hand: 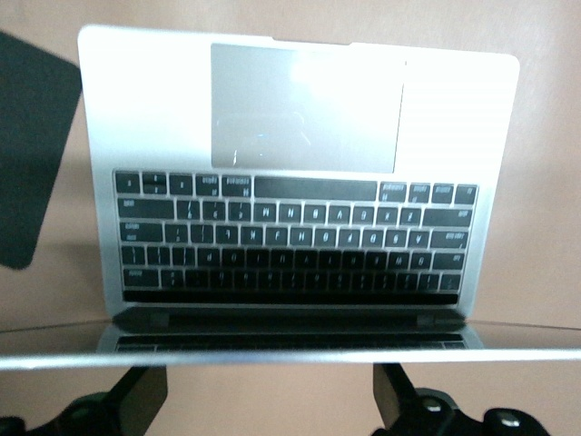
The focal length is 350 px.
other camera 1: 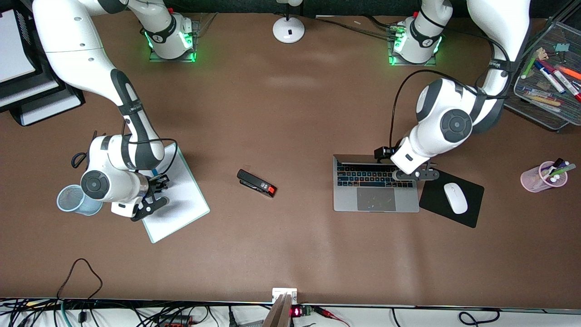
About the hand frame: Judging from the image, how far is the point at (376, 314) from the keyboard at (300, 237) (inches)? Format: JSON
{"estimate_in": 3.7}
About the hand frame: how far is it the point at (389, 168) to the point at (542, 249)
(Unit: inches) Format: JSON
{"estimate_in": 6.2}
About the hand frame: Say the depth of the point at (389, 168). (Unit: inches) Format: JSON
{"estimate_in": 10.4}
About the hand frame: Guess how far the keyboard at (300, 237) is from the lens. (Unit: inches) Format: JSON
{"estimate_in": 10.7}
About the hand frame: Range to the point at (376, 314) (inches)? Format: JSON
{"estimate_in": 11.6}
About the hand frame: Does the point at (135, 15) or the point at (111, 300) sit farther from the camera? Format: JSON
{"estimate": "point at (111, 300)"}
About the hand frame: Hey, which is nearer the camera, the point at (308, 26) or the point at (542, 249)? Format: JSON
{"estimate": "point at (308, 26)"}
